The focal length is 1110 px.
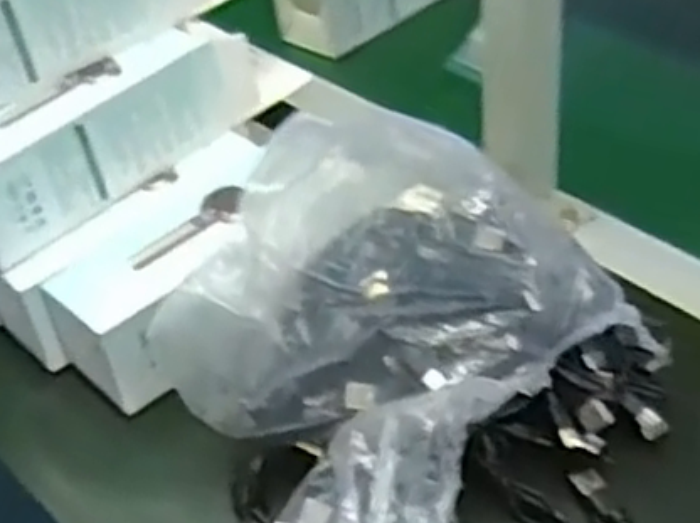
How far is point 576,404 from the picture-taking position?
49.0 centimetres

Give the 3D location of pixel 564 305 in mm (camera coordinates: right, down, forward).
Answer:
(95, 19, 492)

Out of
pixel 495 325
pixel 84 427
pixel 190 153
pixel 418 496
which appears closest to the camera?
pixel 418 496

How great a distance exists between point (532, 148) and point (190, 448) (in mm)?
260

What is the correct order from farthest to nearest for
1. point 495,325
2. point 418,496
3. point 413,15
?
point 413,15
point 495,325
point 418,496

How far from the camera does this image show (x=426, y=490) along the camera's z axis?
16.65 inches

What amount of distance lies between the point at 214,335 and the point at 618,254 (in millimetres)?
241

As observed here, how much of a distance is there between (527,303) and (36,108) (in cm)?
28.6

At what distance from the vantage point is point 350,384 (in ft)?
1.611

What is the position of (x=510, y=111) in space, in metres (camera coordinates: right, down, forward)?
(0.091, -0.085, 0.627)

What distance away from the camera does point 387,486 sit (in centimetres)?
42.7

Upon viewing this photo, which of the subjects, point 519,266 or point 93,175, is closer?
point 519,266

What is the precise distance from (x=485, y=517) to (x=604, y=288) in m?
0.126

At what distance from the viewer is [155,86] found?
610 millimetres

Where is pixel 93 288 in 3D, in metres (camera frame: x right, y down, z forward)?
(-0.130, 0.014, 0.564)

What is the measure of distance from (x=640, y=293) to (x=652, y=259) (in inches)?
1.54

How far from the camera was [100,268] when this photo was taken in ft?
1.884

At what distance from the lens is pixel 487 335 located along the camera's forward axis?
1.580 ft

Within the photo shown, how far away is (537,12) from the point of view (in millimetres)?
595

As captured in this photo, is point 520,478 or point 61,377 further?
point 61,377

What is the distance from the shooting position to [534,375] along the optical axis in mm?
481

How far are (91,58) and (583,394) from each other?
0.329 m

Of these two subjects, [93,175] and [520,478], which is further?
[93,175]
